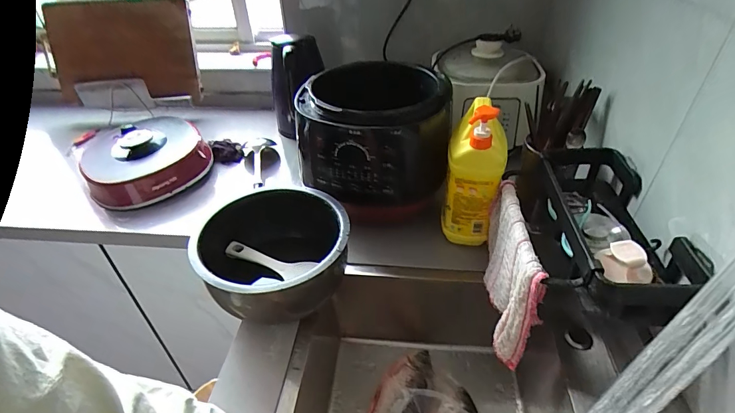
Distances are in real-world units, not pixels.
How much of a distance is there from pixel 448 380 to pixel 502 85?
2.002 ft

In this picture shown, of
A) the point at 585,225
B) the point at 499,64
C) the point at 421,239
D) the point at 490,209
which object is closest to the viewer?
the point at 585,225

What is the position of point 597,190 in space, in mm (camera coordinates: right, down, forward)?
(381, -27, 655)

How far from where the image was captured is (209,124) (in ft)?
3.801

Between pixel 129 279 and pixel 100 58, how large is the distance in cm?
62.3

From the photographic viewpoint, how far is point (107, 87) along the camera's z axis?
1150 mm

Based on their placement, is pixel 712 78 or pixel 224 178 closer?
pixel 712 78

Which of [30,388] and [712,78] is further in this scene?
[712,78]

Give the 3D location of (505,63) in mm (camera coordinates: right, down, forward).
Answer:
(310, -322, 889)

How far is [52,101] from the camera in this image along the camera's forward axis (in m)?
1.216

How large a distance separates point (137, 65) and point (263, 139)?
0.419 meters

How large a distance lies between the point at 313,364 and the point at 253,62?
894mm

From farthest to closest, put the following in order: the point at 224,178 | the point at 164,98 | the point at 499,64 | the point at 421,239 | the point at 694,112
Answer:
the point at 164,98, the point at 224,178, the point at 499,64, the point at 421,239, the point at 694,112

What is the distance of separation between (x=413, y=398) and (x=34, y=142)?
1.752 meters

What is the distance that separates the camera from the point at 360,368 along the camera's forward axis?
2.503ft

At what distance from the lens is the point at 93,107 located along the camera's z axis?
119.7 centimetres

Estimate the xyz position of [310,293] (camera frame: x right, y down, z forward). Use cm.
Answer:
(-8.1, 12.4, 56.0)

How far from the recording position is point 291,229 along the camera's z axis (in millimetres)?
680

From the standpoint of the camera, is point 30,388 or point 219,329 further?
point 219,329

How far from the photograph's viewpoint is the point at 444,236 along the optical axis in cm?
73.5

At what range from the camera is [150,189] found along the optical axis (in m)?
0.876

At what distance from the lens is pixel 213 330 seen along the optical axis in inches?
41.04

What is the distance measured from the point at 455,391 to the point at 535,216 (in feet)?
1.166
